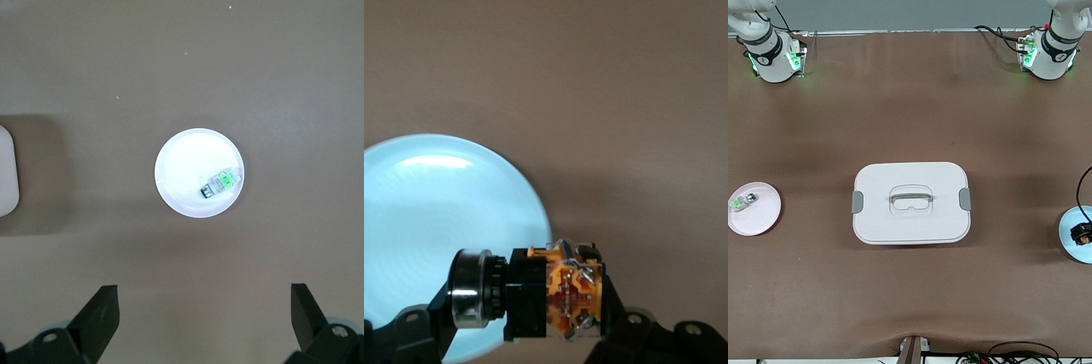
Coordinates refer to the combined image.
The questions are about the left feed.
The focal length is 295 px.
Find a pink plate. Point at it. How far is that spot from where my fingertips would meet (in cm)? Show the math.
Where the fingertips would meet: pixel (204, 289), depth ≈ 16.4 cm
Pink plate: pixel (180, 171), depth ≈ 61.4 cm
Forward = object depth − fingertip depth = 61.4 − 16.4 = 45.0 cm
Right of the fingertips ≈ -7.9 cm
Down from the fingertips ≈ -8.5 cm
Straight-line distance = √(forward² + right² + down²) = √(45.0² + (-7.9)² + (-8.5)²) = 46.5 cm
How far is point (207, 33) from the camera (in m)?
0.59
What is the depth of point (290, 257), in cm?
63.6
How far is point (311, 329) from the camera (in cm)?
11.3
